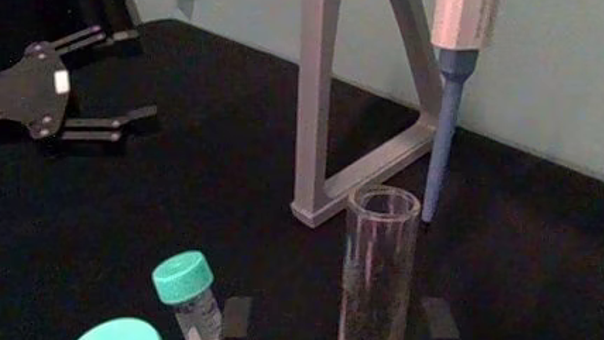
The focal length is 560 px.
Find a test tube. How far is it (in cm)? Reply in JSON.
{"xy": [374, 313], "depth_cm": 14.8}
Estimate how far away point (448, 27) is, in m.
0.244
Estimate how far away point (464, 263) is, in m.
0.358
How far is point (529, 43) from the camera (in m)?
0.406
